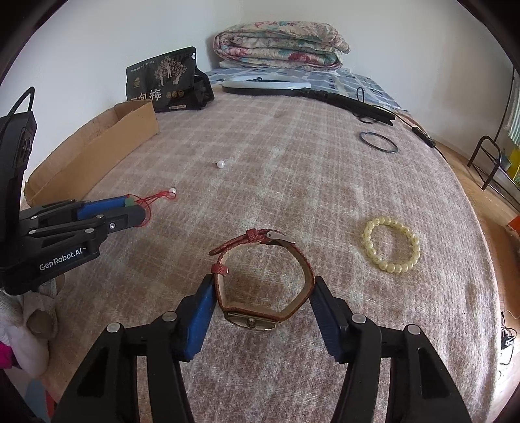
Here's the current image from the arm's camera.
Find the depth of the black pouch. Report lengths in m.
Answer:
0.320 m.
How wide is the red-strapped watch where the fingers would close on it (m)?
Answer:
0.055 m.
how far away is the box seen at x=109, y=146 from the camera in this shot
Report lengths in m.
Answer:
0.212 m.
